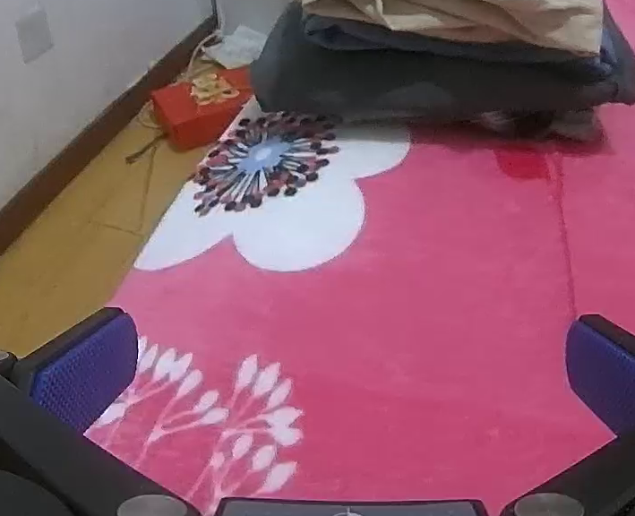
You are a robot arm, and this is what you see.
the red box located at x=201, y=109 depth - 137.8 centimeters.
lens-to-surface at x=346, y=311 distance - 40.4 centimeters.
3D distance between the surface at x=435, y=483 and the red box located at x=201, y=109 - 118.1 centimeters.
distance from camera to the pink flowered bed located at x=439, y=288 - 41.0 centimeters.
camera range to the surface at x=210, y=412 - 35.9 centimeters.
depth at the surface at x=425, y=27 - 45.7 centimeters.
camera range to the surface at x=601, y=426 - 32.8 centimeters.
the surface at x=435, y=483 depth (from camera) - 31.7 centimeters.
